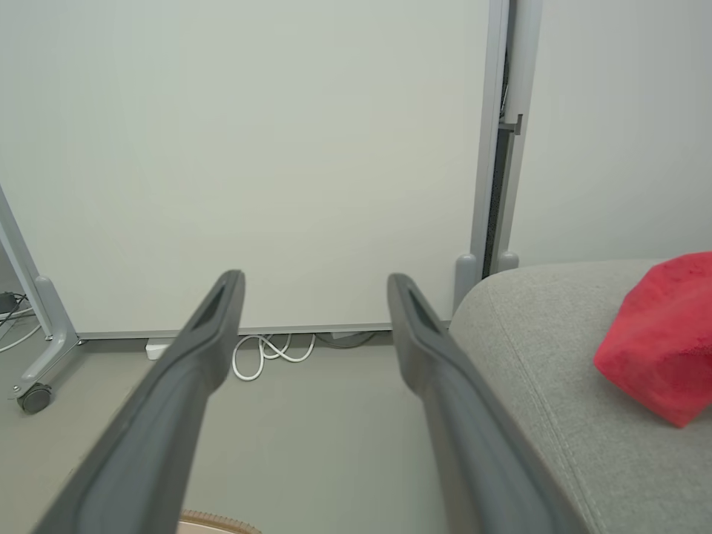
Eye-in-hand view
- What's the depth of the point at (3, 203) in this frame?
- 68.0 cm
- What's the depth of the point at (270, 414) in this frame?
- 70.3 cm
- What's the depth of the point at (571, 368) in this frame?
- 31.1 cm
